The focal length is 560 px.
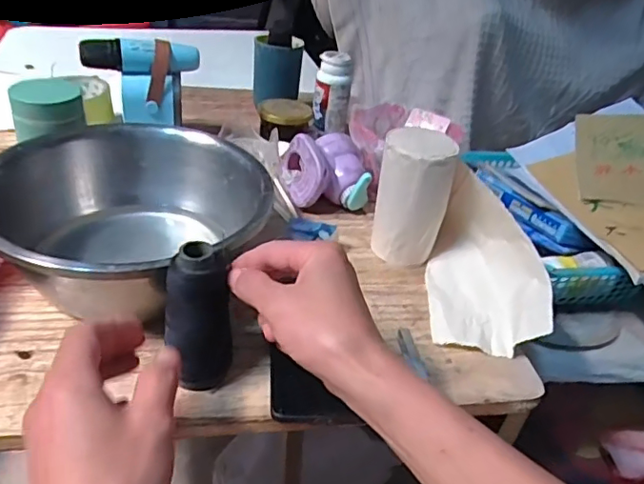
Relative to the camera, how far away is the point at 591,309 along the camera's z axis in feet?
2.349

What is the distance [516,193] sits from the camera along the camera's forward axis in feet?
2.431

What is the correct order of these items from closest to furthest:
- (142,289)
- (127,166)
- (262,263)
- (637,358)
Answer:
(262,263) < (142,289) < (127,166) < (637,358)

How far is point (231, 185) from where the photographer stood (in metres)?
0.532

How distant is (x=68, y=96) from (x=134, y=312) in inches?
9.60

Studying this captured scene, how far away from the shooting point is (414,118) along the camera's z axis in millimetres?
707

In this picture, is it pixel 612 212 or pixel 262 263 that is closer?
pixel 262 263

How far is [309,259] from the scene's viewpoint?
334mm

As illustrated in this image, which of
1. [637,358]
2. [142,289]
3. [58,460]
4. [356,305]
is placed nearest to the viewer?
[58,460]

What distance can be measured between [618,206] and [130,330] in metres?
0.622

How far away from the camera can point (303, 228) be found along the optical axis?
1.736 feet

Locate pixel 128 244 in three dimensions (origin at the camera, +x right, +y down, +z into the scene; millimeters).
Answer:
(-176, 2, 503)

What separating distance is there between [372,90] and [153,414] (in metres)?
0.859

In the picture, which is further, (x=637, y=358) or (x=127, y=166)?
(x=637, y=358)

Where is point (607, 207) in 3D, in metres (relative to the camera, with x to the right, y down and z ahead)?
(0.360, -0.044, 0.701)

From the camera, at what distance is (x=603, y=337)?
652 mm

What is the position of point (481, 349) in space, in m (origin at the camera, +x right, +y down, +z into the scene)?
(0.131, 0.088, 0.457)

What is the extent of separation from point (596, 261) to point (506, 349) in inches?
11.13

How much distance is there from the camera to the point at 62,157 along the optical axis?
44.3 centimetres

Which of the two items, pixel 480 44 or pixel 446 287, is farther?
pixel 480 44

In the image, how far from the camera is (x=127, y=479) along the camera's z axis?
22.8 cm

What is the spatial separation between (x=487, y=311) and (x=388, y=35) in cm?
62.0

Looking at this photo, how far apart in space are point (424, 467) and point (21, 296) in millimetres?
347
